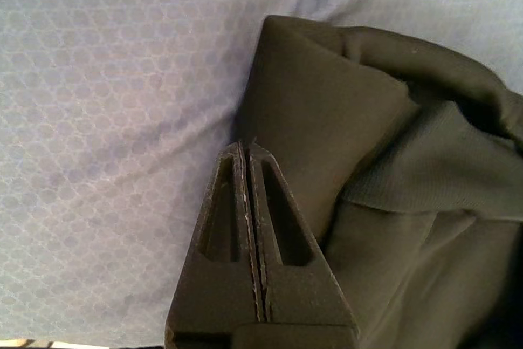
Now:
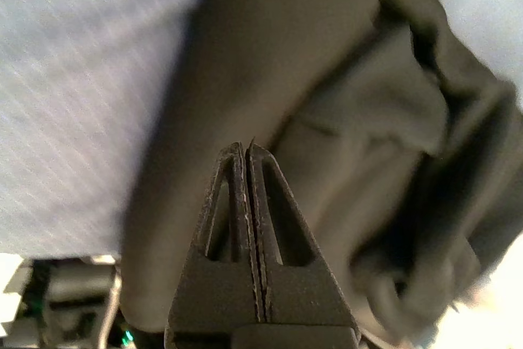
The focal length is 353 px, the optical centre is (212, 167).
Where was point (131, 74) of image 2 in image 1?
[186, 175]
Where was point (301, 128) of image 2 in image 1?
[353, 210]
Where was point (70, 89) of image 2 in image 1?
[135, 193]
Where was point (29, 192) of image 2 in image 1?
[104, 284]
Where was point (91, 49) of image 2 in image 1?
[150, 158]
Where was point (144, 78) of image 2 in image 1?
[198, 177]
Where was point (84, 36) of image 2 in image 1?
[144, 149]
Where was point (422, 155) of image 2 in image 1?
[520, 227]
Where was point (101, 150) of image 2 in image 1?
[164, 243]
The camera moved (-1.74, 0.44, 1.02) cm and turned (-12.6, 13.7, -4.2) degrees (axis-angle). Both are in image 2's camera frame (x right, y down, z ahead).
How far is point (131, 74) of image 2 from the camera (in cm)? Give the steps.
In image 1: (186, 175)
Lens distortion: small
With the camera's turn undone = (186, 175) rotated by (12.6, -13.7, 4.2) degrees = (99, 89)
Parallax in x = 99 - 131 = -32 px
Pixels from centre = 99 - 212 = -113 px
Depth = (focal length · move right - pixels from centre · move ahead) / parallax = (353 · (-1.74) - (-113) · 1.02) / (-32) = (-614.22 - (-115.26)) / (-32) = -498.96 / (-32) = 15.6 cm
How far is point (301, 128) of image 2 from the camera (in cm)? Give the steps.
In image 1: (353, 210)
Lens distortion: small
With the camera's turn undone = (353, 210) rotated by (12.6, -13.7, 4.2) degrees = (261, 138)
Parallax in x = 261 - 301 = -40 px
Pixels from centre = 261 - 212 = 49 px
Depth = (focal length · move right - pixels from centre · move ahead) / parallax = (353 · (-1.74) - 49 · 1.02) / (-40) = (-614.22 - 49.98) / (-40) = -664.2 / (-40) = 16.6 cm
